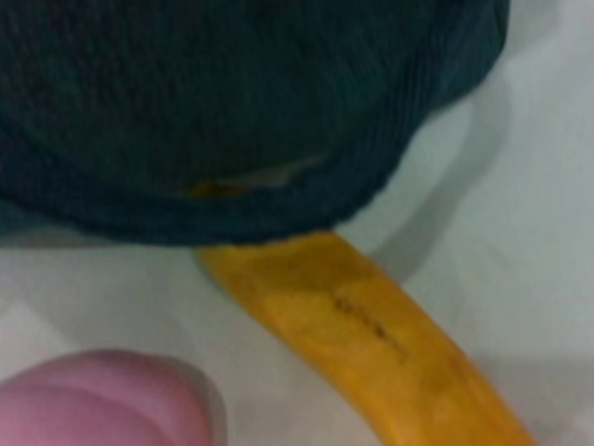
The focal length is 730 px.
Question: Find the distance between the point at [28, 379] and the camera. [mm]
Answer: 196 mm.

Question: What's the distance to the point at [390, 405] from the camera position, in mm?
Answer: 196 mm.

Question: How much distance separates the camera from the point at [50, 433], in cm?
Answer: 18.0 cm.

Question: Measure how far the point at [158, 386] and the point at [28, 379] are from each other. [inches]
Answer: 1.3 in.

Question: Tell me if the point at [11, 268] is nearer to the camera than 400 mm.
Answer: Yes.

